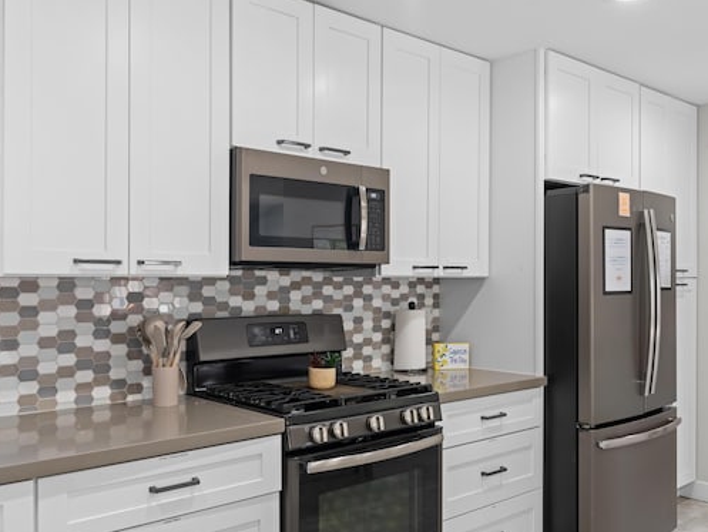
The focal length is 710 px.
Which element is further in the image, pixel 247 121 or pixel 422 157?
pixel 422 157

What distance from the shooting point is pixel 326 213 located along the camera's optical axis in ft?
8.98

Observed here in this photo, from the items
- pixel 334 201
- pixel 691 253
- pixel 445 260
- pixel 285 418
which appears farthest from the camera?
pixel 691 253

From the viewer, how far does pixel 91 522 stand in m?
1.80

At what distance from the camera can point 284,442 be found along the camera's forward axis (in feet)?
7.30

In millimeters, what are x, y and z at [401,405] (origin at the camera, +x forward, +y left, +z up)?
(2559, -169, -501)

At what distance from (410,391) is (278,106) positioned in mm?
1165

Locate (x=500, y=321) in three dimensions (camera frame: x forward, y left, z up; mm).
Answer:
(3481, -713, -270)

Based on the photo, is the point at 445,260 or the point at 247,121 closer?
the point at 247,121

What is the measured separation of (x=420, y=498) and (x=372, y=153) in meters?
1.38

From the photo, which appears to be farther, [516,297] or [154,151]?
[516,297]

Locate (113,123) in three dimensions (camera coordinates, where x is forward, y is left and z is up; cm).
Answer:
(221, 75, 44)

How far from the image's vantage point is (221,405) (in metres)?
2.46

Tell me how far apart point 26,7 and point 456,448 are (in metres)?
2.17

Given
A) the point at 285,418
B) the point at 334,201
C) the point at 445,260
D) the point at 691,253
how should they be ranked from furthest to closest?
the point at 691,253
the point at 445,260
the point at 334,201
the point at 285,418

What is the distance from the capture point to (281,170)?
258cm

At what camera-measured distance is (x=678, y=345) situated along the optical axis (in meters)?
4.27

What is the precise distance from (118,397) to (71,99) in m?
1.05

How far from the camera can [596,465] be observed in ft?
10.5

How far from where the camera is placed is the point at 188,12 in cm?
239

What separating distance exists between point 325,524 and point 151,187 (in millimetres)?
1220

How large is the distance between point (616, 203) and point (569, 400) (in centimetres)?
94

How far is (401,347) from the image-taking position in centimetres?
343
